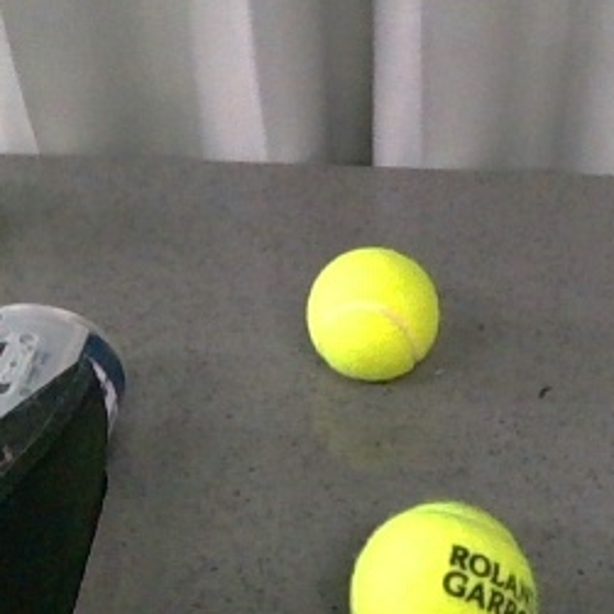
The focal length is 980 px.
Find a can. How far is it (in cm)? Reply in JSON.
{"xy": [15, 348], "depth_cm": 41.5}
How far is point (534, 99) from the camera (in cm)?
70.5
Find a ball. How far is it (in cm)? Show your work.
Pixel: (446, 605)
Endpoints: (351, 602), (536, 602)
Apparent size = 536 - 351 = 185 px
Real size ≈ 6.6 cm
Depth = focal length · real size / apparent size = 980 · 6.6 / 185 = 35.0 cm
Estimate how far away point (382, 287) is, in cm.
47.8
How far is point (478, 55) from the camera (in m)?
0.668
